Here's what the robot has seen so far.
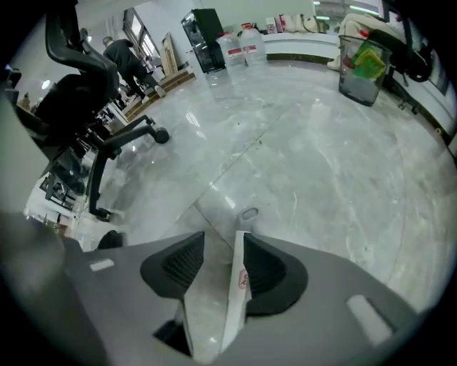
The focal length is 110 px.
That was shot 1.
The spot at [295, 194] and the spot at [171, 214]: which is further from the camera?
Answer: the spot at [171, 214]
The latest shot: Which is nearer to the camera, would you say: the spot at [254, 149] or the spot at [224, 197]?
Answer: the spot at [224, 197]
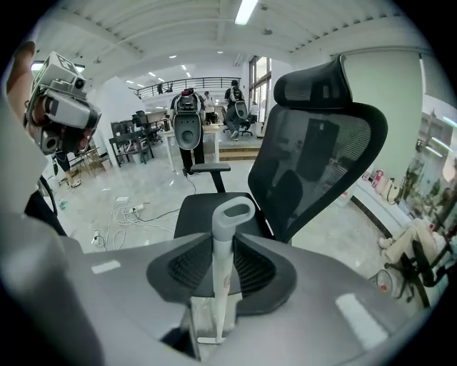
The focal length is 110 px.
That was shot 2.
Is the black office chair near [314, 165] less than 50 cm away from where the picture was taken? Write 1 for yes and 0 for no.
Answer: 1
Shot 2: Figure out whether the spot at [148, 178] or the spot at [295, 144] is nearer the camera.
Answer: the spot at [295, 144]
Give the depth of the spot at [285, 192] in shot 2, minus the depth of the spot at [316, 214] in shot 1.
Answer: 24.5 cm
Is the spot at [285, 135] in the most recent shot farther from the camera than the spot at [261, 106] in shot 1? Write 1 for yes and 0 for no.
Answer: 1
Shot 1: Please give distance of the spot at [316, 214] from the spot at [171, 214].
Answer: 28.2 cm
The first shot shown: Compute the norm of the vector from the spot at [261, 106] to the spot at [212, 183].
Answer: 33.1 cm
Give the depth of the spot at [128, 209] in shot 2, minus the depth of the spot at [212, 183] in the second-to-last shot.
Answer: 100.1 cm
